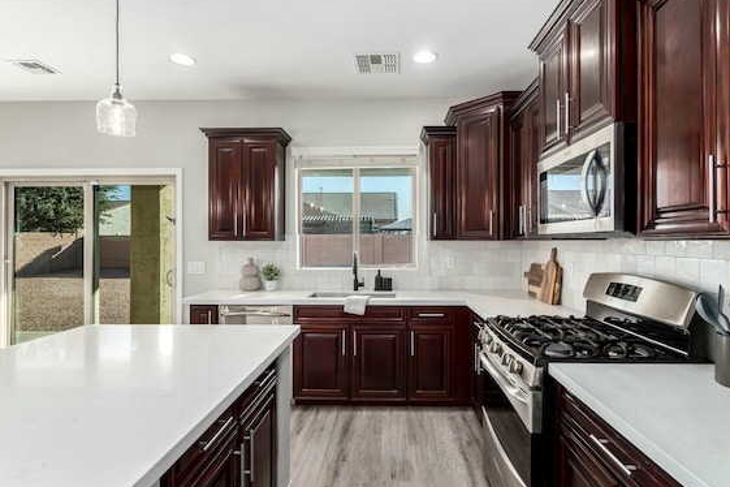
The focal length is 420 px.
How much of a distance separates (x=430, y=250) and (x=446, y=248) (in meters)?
0.16

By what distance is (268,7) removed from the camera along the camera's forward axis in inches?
100

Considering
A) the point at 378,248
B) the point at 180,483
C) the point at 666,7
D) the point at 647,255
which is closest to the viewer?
the point at 180,483

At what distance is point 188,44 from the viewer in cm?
304

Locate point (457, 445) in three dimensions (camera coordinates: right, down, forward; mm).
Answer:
(616, 1342, 2767)

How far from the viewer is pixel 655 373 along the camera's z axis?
142 cm

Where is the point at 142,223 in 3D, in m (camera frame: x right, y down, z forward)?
(-2.20, -0.20, 4.33)

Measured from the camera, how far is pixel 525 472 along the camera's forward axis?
1668 millimetres

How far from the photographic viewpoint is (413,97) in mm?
3980

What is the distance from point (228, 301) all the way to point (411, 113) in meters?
2.37

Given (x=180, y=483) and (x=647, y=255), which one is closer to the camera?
(x=180, y=483)

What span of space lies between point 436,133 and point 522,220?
1115 millimetres

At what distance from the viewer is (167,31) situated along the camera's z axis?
2866mm

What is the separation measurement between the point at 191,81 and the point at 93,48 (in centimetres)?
73

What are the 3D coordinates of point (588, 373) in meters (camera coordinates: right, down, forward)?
(0.79, 0.45, 1.44)

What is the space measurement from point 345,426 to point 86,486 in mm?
2531

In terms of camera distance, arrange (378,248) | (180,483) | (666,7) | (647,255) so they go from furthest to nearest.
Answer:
(378,248) → (647,255) → (666,7) → (180,483)

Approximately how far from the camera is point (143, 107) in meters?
4.22

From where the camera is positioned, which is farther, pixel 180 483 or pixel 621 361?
pixel 621 361

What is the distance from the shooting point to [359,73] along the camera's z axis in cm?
345

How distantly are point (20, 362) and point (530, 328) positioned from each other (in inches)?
82.2

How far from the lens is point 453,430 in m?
3.00

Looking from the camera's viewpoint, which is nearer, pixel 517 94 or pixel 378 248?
pixel 517 94
